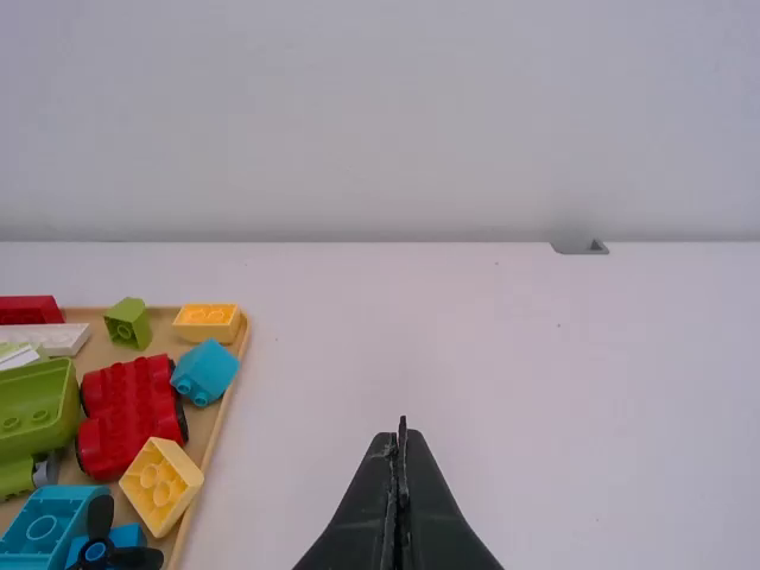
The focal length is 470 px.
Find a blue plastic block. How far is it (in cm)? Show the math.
Location: (204, 373)
Endpoints: (184, 395), (225, 348)
Size in the image = √((225 - 184)² + (395 - 348)²) = 62 px
True size ≈ 4.4 cm
Depth = focal length × true size / size in the image = 470 × 4.4 / 62 = 33.4 cm
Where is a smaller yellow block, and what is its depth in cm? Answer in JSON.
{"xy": [162, 480], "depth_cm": 26.0}
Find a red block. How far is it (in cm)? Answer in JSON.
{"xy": [38, 309], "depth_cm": 39.3}
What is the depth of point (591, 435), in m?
0.329
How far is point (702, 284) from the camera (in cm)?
49.8
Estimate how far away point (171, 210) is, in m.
0.566
